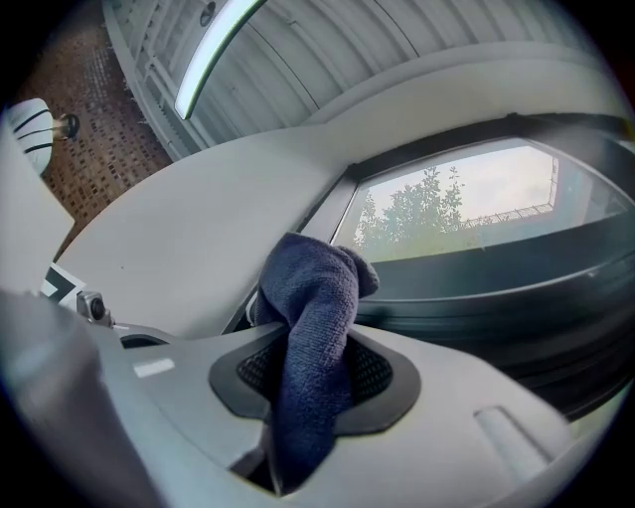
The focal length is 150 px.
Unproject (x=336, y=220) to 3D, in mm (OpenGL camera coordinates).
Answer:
(64, 115, -499)

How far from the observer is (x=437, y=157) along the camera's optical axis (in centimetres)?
52.9

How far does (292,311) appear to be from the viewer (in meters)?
0.09

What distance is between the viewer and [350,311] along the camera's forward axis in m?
0.08

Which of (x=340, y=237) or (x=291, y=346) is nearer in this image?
(x=291, y=346)

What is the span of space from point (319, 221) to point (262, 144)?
0.883 ft

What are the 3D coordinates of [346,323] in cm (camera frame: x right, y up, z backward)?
(1.6, -3.9, -8.0)

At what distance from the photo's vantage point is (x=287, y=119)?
0.91m

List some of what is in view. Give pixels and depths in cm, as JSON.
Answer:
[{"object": "cloth", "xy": [314, 298], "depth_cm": 8.8}]

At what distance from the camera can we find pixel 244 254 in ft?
0.92

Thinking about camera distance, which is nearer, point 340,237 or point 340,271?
point 340,271

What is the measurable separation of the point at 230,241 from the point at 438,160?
0.90 metres

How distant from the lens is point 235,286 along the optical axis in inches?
10.07

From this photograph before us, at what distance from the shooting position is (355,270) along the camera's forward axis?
0.10m

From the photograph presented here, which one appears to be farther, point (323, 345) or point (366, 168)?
point (366, 168)

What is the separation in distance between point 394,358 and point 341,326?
31 millimetres

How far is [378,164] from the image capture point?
699mm

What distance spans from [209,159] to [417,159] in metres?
0.85
